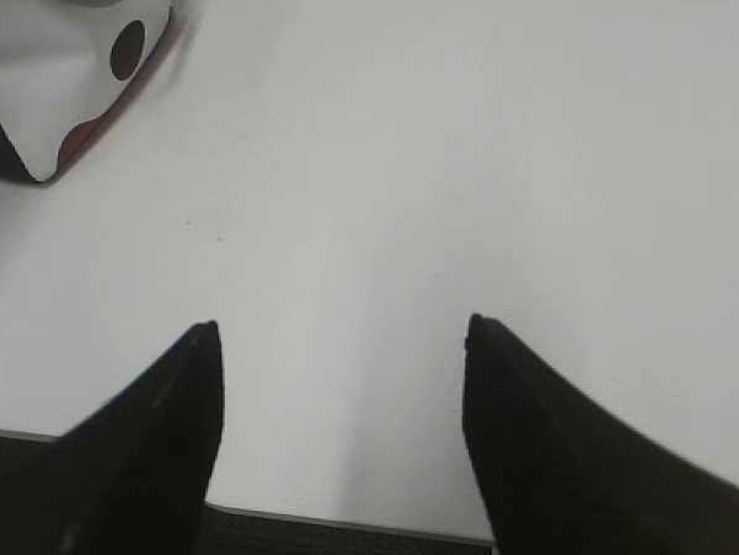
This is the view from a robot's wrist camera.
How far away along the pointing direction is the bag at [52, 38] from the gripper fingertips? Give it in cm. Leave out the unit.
32.2
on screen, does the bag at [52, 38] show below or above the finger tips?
above
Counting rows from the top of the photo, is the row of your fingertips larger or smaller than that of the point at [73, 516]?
smaller
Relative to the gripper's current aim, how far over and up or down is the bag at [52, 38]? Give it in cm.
18.4 to the left, then 2.7 up
